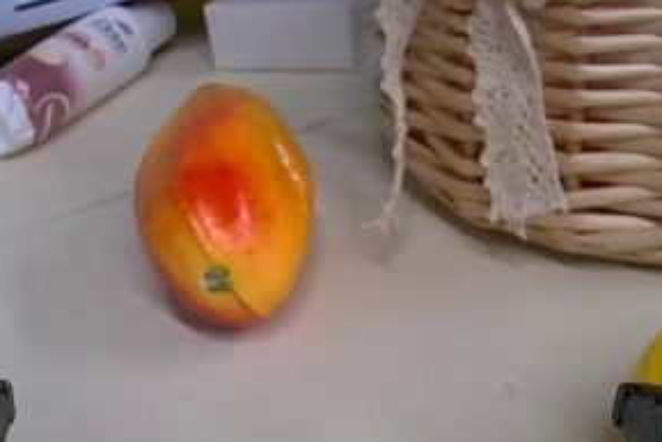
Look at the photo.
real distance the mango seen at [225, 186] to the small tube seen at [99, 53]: 203 mm
